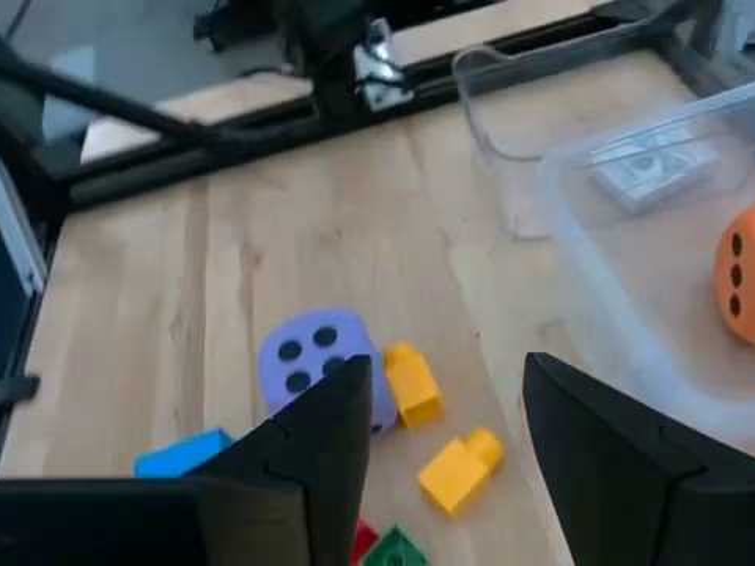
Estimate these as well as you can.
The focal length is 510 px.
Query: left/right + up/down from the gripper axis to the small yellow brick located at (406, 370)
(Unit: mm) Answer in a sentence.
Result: Go 4 mm left and 131 mm down.
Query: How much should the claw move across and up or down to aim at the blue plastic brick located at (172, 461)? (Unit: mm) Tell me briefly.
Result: Approximately 165 mm left and 179 mm down.
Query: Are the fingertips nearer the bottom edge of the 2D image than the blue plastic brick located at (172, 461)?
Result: No.
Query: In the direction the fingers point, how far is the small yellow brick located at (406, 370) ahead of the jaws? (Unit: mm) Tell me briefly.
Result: Close to 227 mm.
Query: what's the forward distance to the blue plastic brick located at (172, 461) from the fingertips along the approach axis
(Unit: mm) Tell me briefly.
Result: Looks like 186 mm.
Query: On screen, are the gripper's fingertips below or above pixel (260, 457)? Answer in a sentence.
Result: The gripper's fingertips appear above pixel (260, 457) in the image.
